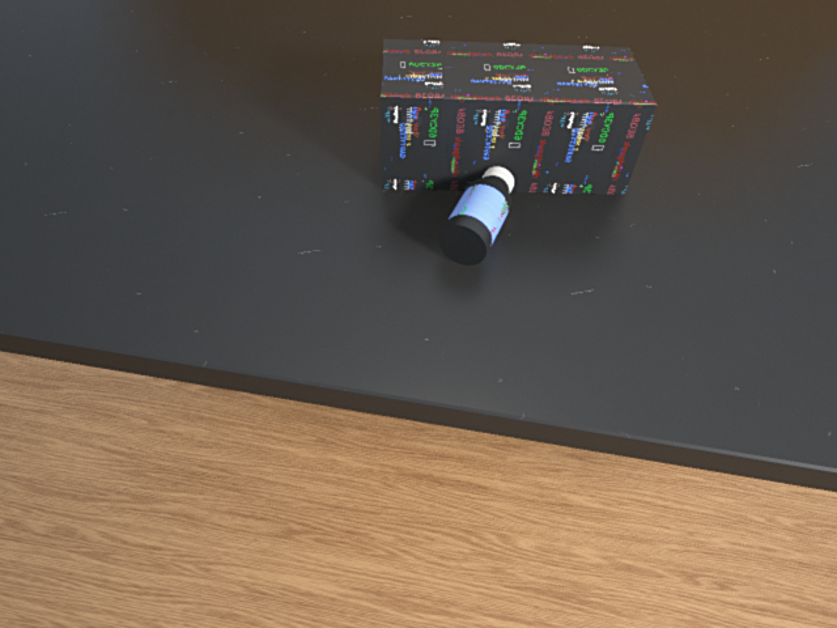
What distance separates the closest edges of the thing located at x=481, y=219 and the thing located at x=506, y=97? 0.4 centimetres
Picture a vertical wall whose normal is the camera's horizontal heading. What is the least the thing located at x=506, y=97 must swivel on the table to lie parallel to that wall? 1°
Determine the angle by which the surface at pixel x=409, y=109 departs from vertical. 0°
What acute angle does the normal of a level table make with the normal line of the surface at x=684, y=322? 0°
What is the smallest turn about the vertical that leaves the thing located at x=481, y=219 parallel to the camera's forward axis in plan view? 20°
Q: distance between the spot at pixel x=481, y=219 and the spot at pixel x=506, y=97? 11.3 centimetres
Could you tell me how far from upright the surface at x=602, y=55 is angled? 90°
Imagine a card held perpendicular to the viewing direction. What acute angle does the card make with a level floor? 41°
